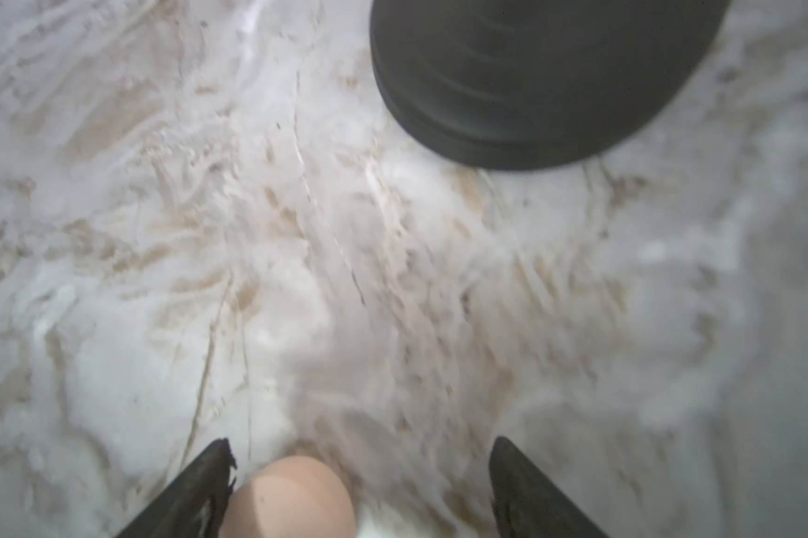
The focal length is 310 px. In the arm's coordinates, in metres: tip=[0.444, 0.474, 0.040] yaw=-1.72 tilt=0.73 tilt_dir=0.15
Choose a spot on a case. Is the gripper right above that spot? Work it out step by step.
Case: pixel (289, 509)
Where the gripper would land: (369, 442)
Offset right in the image ~ -0.017 m
Offset up in the image ~ -0.011 m
Image right, in the arm's axes = (cos(yaw), sin(yaw)) = (cos(-1.72), sin(-1.72)) = (-0.149, -0.989)
Image up, in the arm's axes = (-sin(yaw), cos(yaw)) = (0.989, -0.149)
Move = offset right * image right + offset up * image up = -0.017 * (-0.149, -0.989) + (-0.011) * (0.989, -0.149) = (-0.008, 0.018) m
New position = tip + move = (0.444, 0.474) + (-0.008, 0.018) = (0.436, 0.492) m
Distance to move = sqrt((-0.008)**2 + 0.018**2) = 0.01970 m
Lined up (within 0.02 m)? 0.01970 < 0.02, so yes
